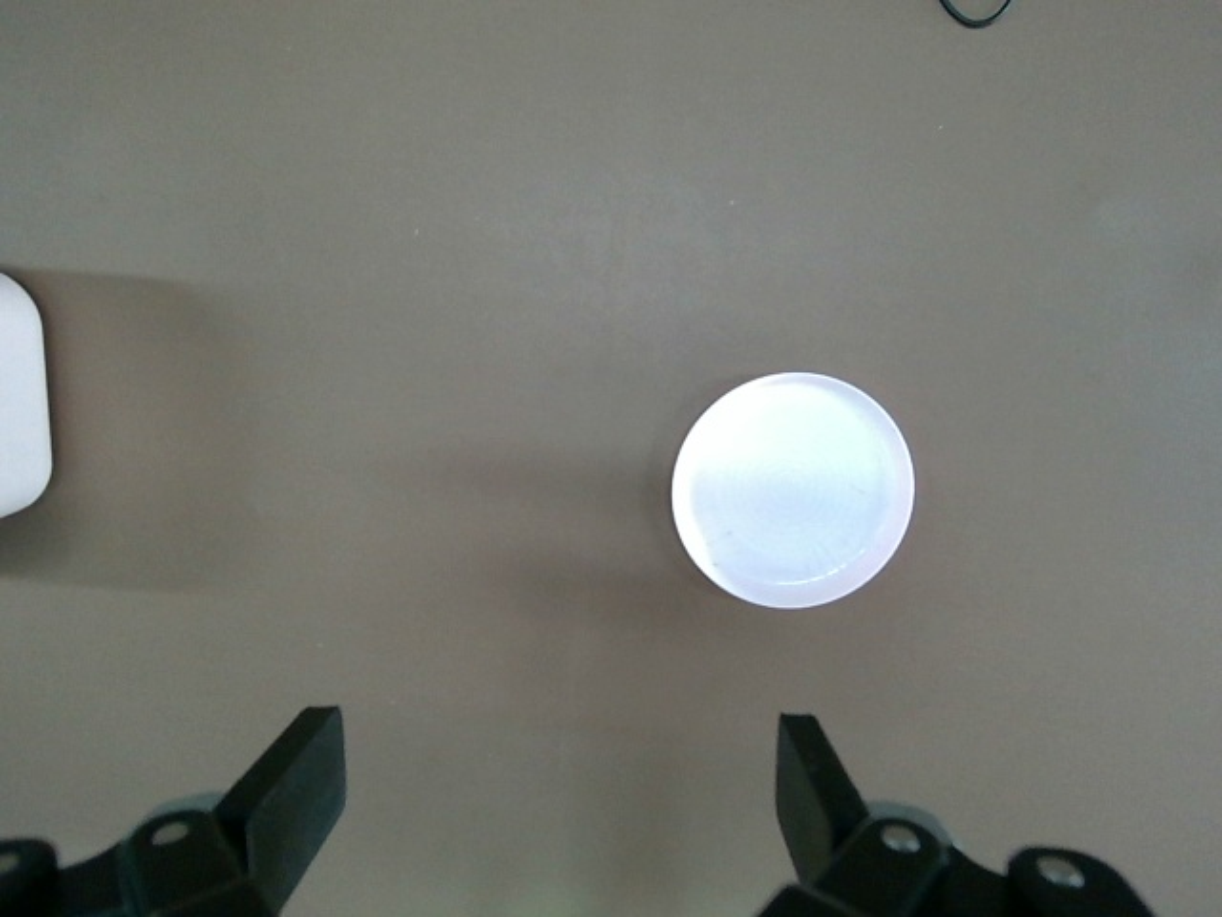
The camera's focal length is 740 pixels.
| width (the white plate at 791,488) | 7 inches |
